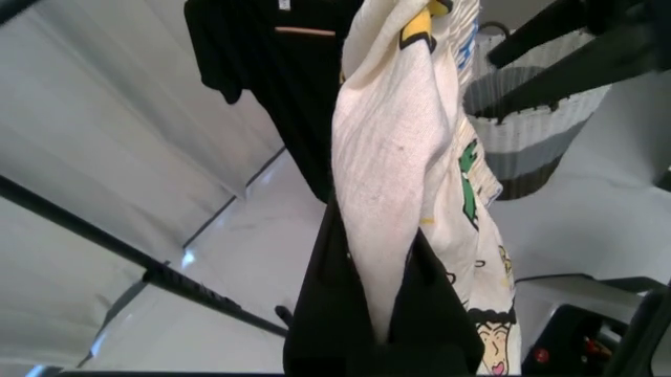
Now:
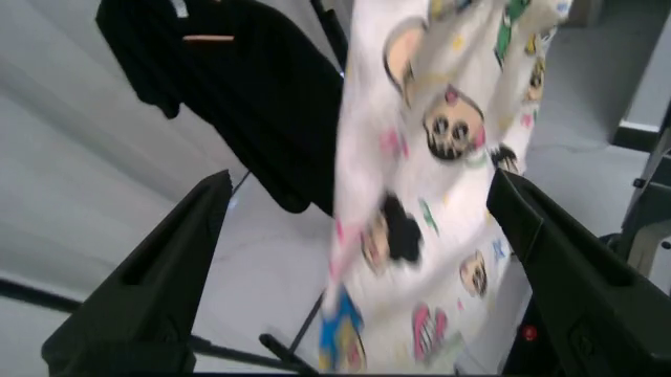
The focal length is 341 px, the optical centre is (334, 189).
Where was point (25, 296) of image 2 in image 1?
[106, 243]
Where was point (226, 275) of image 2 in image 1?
[250, 244]
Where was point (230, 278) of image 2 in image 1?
[253, 247]
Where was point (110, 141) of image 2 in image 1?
[164, 100]
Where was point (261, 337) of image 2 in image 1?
[277, 308]
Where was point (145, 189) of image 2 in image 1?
[187, 149]
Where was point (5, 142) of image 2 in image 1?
[75, 88]
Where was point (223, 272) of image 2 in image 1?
[248, 241]
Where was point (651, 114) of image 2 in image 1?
out of view
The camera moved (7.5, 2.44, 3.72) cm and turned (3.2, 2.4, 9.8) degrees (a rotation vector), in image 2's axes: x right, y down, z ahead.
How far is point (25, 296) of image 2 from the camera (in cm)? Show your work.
Match in image 1: (106, 243)
Lens distortion: too large to triangulate
Depth ~ 46.6 cm
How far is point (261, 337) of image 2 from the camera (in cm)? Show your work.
Match in image 1: (277, 308)
Lens distortion: small
Corrected for the turn = (277, 308) rotated by (-3.2, -2.4, -9.8) degrees = (284, 340)
Shift in x = 284 - 261 = 23 px
Pixels from centre = 284 - 334 = -50 px
Depth = (focal length * move right - pixels from centre * move ahead) / shift = (341 * 7.5 - (-50) * 3.72) / 23 = (2557.5 - (-186)) / 23 = 2743.5 / 23 = 119.3 cm
